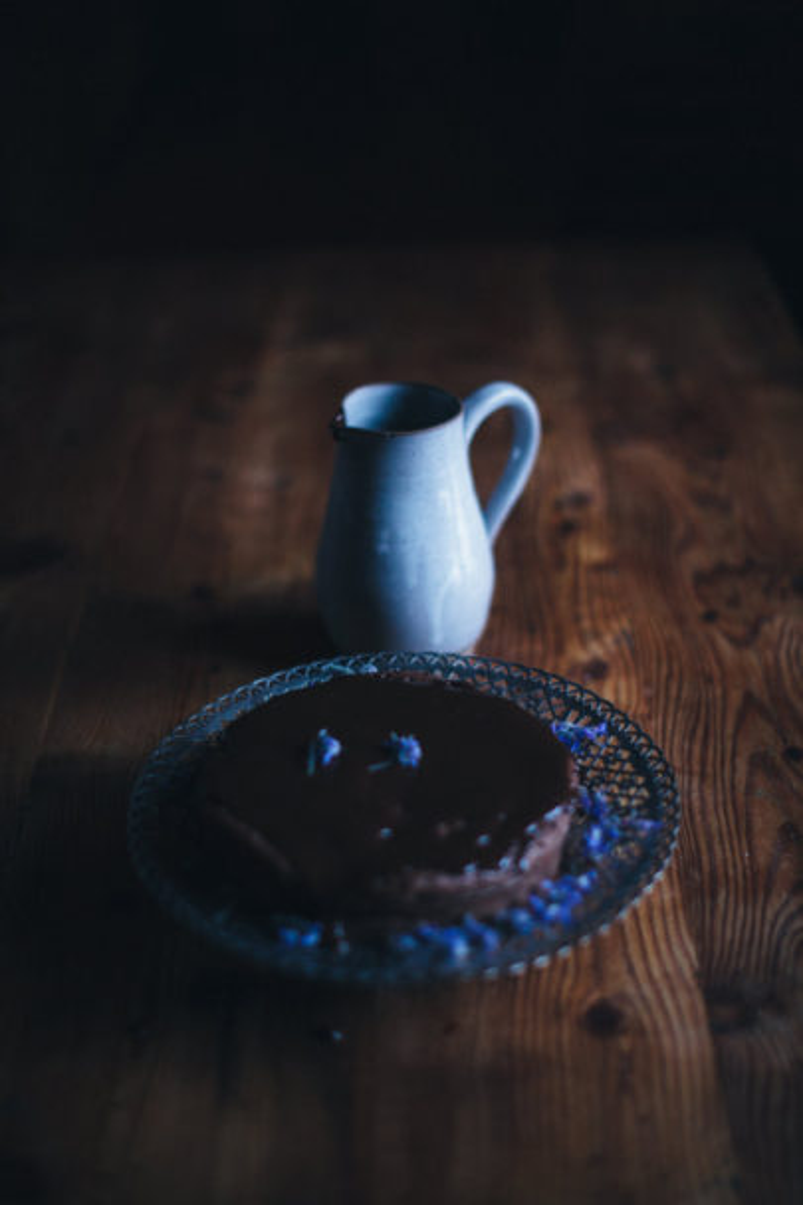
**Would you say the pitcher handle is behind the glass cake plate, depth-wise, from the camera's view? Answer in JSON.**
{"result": true}

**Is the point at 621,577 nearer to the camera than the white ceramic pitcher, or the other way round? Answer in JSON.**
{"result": "white ceramic pitcher"}

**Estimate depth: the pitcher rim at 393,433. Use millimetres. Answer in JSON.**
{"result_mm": 1058}

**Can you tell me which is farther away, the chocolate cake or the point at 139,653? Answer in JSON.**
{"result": "point at 139,653"}

